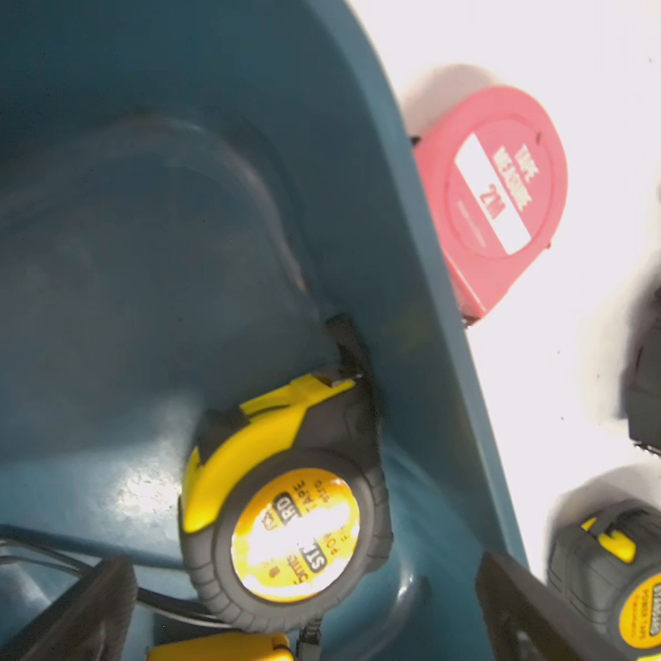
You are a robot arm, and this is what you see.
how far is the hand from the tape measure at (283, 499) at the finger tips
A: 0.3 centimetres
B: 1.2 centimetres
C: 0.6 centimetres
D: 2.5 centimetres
D
